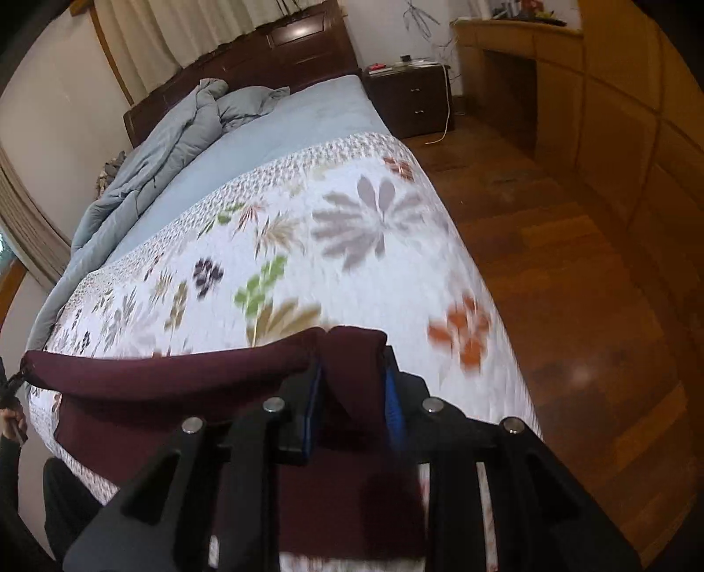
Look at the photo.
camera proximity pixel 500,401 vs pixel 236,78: pixel 500,401
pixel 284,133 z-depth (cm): 78.9
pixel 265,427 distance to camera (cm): 6.5
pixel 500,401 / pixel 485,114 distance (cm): 185.9
